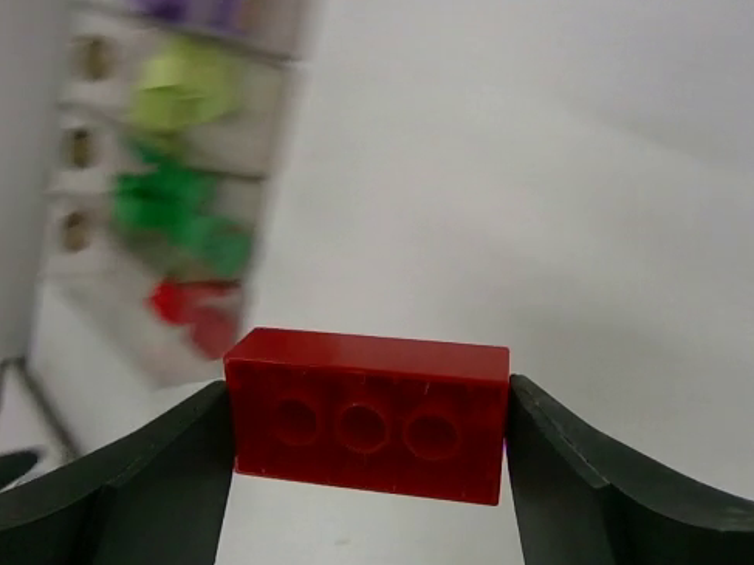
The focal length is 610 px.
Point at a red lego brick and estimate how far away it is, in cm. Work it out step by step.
Position in the image: (336, 409)
Edge pixels: (232, 404), (503, 426)
Size in pixels = √((503 − 232)² + (426 − 404)²) = 272 px
Actual size ≈ 6.0 cm
Distance from the camera = focal length × actual size ÷ size in pixels = 610 × 6.0 ÷ 272 = 13.5 cm
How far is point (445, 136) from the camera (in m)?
0.330
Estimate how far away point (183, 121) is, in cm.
47.0
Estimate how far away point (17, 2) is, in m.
0.658
